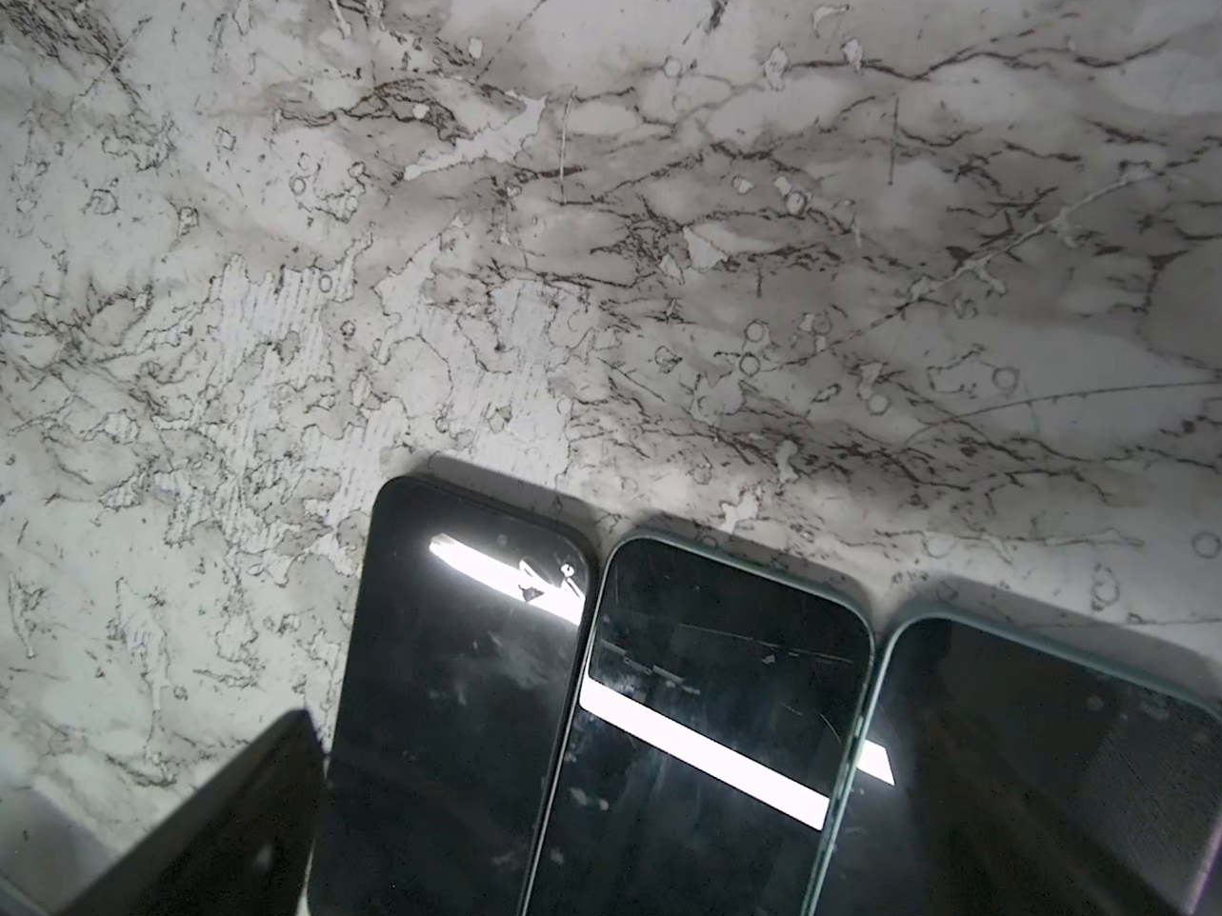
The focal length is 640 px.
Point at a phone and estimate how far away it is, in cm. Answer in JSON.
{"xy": [726, 668], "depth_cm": 16.6}
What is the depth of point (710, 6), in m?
0.168
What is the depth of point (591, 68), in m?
0.177
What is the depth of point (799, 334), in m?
0.165
